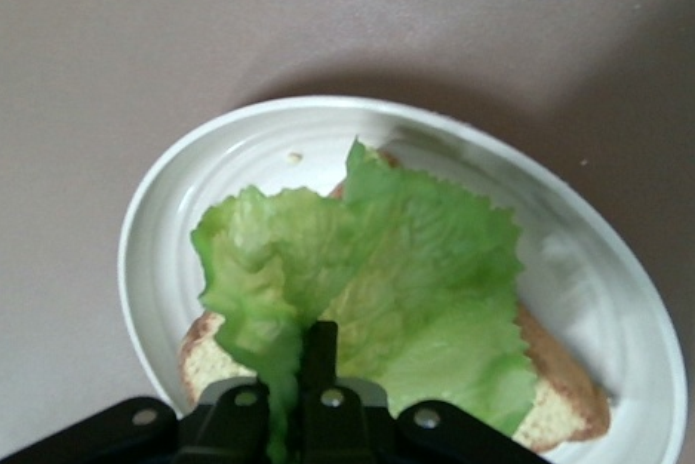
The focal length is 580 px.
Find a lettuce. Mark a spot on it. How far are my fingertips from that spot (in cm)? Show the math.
Where the fingertips would meet: pixel (306, 356), depth ≈ 16.4 cm
Lettuce: pixel (405, 260), depth ≈ 15.0 cm
Forward = object depth − fingertip depth = 15.0 − 16.4 = -1.4 cm
Right of the fingertips ≈ 2.7 cm
Down from the fingertips ≈ -3.0 cm
Straight-line distance = √(forward² + right² + down²) = √((-1.4)² + 2.7² + (-3.0)²) = 4.3 cm
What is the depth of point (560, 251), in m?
0.173
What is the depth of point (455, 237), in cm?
15.2
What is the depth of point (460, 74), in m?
0.174
